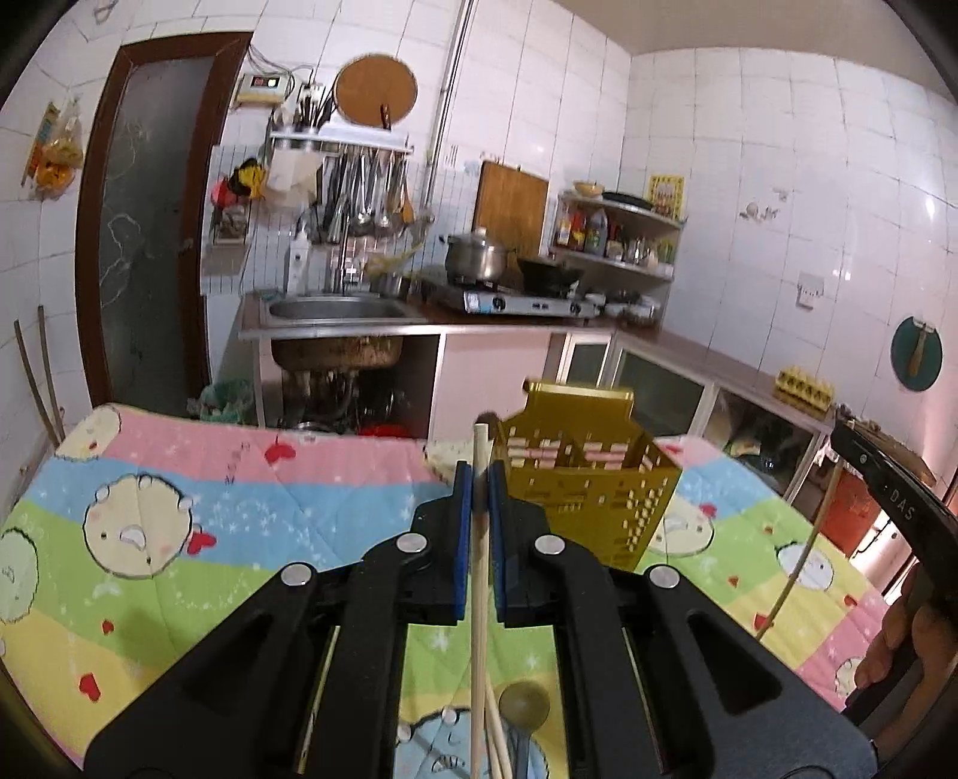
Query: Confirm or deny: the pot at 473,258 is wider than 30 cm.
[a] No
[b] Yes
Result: a
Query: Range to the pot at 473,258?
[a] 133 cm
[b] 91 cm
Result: a
